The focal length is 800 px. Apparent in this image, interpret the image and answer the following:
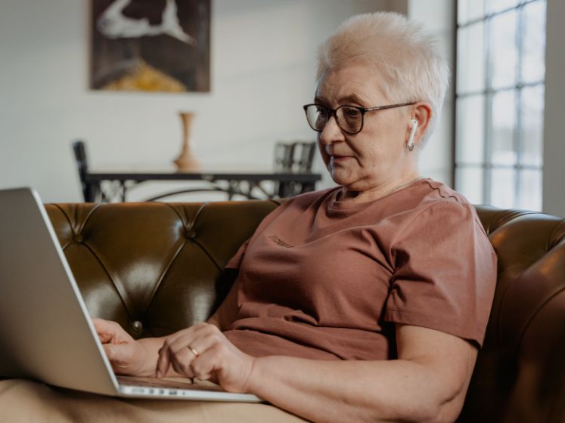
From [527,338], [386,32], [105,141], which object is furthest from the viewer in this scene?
[105,141]

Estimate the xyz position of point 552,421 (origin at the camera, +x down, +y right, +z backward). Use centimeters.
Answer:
(27, 35, -103)

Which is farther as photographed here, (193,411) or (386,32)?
(386,32)

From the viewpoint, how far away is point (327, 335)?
1295mm

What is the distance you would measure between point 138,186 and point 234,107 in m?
1.06

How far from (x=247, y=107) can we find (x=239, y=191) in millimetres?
2193

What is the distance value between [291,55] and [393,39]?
221 inches

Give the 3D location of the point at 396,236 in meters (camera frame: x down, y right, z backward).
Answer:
(0.04, 0.18, -1.29)

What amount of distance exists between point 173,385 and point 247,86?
5942mm

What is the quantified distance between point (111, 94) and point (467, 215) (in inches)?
229

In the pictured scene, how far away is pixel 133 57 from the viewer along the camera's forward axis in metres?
6.82

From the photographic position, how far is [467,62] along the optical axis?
5865 mm

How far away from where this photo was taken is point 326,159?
61.0 inches

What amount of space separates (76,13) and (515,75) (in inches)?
145

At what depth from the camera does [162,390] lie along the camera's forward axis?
0.94m

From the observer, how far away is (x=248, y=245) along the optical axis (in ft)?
5.29

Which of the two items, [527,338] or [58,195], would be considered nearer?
[527,338]

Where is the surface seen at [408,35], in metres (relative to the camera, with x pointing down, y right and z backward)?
(-0.32, 0.23, -1.46)

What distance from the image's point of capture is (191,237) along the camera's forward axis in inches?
69.8

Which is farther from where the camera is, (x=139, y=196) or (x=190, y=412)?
(x=139, y=196)

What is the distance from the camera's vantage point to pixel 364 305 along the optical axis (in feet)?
4.23

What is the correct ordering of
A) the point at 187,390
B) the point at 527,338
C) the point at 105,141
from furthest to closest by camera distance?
1. the point at 105,141
2. the point at 527,338
3. the point at 187,390

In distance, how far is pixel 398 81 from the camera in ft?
4.74
